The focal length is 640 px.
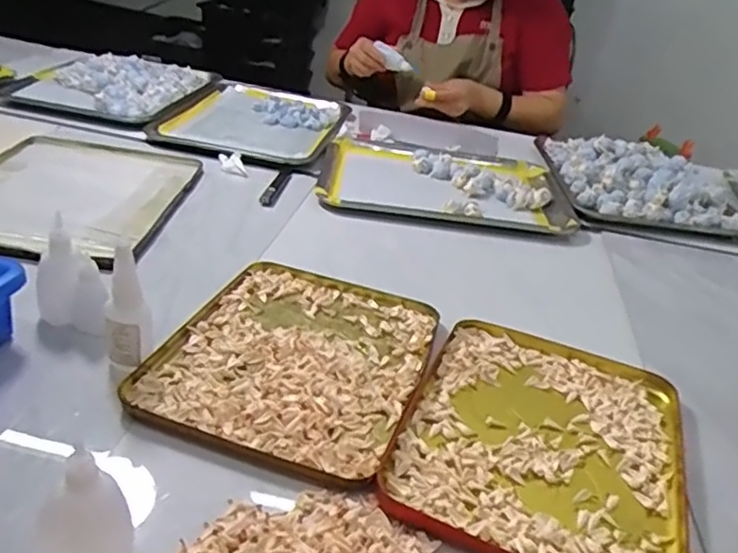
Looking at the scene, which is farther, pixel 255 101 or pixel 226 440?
pixel 255 101

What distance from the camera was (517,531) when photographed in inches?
16.27

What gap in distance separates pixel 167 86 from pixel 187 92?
37 millimetres

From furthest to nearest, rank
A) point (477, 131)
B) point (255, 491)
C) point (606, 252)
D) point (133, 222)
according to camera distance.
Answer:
point (477, 131), point (606, 252), point (133, 222), point (255, 491)

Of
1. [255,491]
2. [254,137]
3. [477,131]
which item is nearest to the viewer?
[255,491]

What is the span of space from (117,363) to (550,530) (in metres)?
0.338

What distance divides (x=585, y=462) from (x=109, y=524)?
332 millimetres

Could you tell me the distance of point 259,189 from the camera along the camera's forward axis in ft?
2.763

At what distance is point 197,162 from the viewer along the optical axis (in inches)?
34.44

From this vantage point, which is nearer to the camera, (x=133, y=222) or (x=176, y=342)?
(x=176, y=342)

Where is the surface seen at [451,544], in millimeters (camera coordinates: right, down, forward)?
(52, 167, 403)

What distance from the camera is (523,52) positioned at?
127.8 cm

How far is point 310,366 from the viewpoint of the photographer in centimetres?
52.9

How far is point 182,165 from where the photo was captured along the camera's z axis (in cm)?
87.1

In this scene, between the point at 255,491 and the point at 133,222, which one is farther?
the point at 133,222

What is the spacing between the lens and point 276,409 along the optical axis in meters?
0.477

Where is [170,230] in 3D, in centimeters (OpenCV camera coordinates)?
(-22.2, -5.1, 71.9)

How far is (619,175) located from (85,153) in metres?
0.765

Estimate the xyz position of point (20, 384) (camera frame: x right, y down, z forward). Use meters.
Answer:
(-0.264, 0.082, 0.488)

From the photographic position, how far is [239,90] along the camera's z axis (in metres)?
1.166

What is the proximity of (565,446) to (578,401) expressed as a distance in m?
0.061

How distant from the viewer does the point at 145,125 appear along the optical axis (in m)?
0.968

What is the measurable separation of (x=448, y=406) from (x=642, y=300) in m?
0.297
